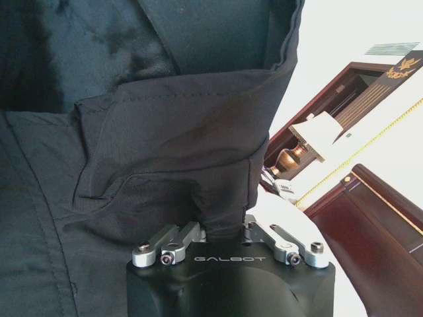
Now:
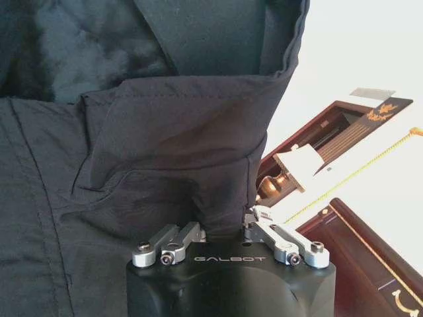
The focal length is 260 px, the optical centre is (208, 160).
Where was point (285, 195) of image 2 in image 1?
[304, 166]
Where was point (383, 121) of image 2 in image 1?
[405, 77]
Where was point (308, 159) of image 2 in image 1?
[325, 127]
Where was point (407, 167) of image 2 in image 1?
out of view
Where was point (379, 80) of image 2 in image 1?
[399, 34]
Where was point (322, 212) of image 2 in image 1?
[344, 180]
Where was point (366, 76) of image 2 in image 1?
[383, 31]
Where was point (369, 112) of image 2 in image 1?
[389, 70]
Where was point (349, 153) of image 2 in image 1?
[369, 116]
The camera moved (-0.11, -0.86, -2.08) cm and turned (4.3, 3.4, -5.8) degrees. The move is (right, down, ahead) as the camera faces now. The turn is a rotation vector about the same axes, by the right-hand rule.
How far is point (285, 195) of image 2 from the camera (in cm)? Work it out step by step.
Same point in image 1: (304, 166)
Lens distortion: small
Without the rotation = (304, 166) rotated by (-4.3, -3.4, 5.8) degrees = (285, 194)
Disparity in y = 194 - 195 = -1 px, too small to triangulate
Depth: about 260.4 cm
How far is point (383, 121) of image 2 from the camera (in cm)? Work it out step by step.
Same point in image 1: (405, 77)
Lens distortion: small
Without the rotation = (405, 77) rotated by (-4.3, -3.4, 5.8) degrees = (384, 119)
Disparity in y = 119 - 121 = -2 px, too small to triangulate
Depth: about 237.9 cm
